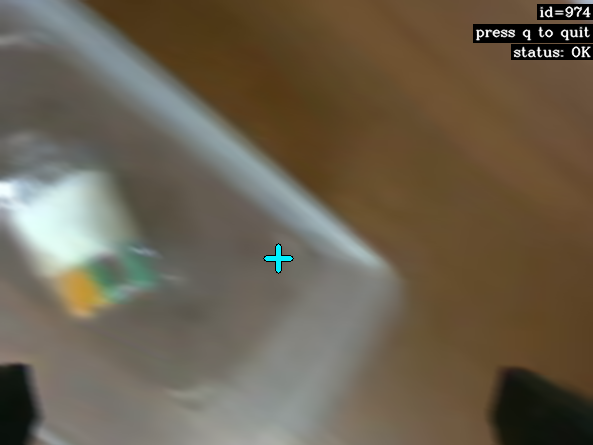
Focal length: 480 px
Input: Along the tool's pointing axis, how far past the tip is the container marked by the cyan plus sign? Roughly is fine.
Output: 25 cm
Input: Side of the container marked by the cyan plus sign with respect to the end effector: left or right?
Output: Right
